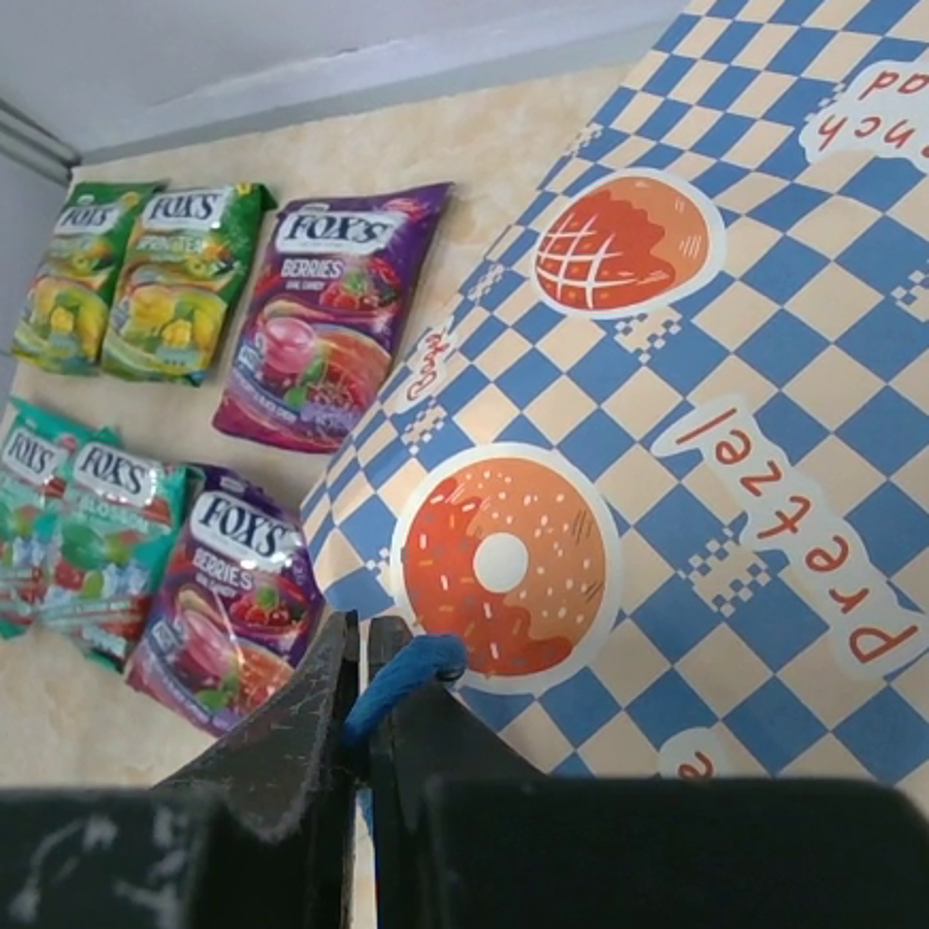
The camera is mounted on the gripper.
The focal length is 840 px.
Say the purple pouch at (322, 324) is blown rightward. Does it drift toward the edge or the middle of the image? The middle
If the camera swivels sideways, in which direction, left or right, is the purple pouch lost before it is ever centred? Right
